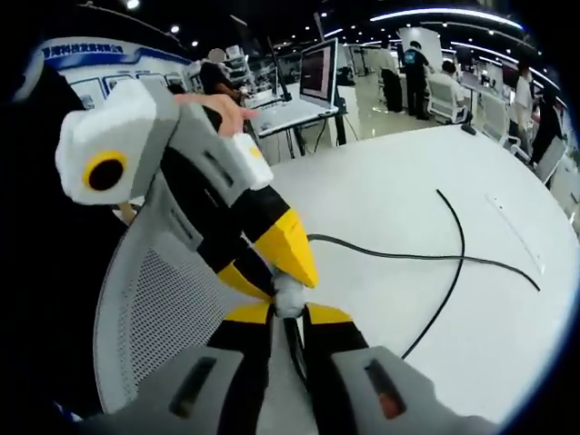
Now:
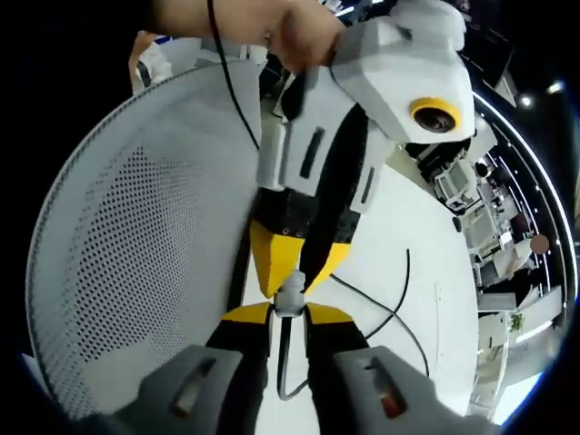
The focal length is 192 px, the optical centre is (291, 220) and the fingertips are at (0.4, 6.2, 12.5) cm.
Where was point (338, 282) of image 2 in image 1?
[388, 258]
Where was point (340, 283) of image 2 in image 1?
[390, 258]
